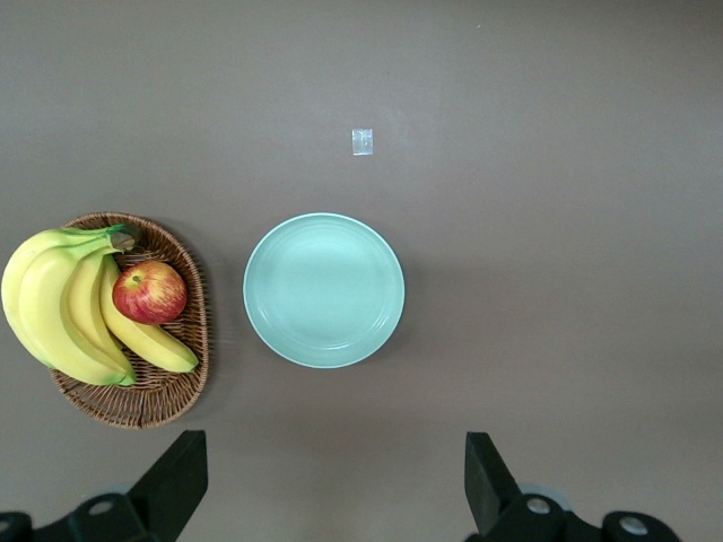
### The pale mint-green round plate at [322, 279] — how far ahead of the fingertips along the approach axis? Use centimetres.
~39.8 centimetres

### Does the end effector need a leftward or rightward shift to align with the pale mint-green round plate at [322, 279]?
left

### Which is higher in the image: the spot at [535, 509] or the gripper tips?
the gripper tips

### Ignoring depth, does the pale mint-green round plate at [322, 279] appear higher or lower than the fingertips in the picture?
higher

